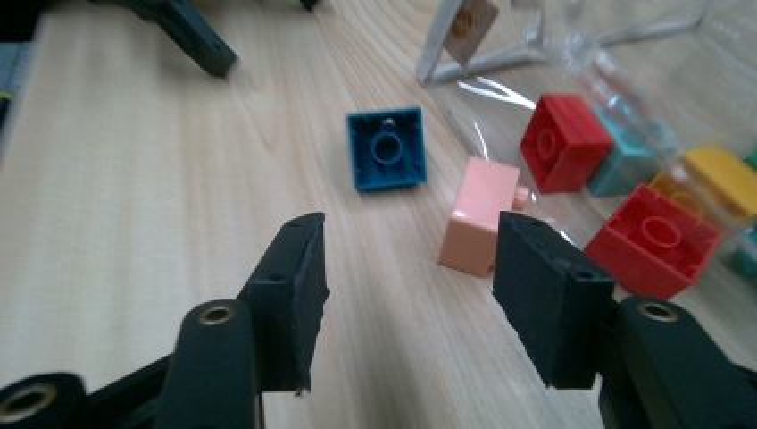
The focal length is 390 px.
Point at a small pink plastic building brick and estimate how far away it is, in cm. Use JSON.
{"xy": [490, 193], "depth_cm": 13.6}
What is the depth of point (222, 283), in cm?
14.9
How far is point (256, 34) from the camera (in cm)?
25.2
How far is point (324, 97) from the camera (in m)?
0.21
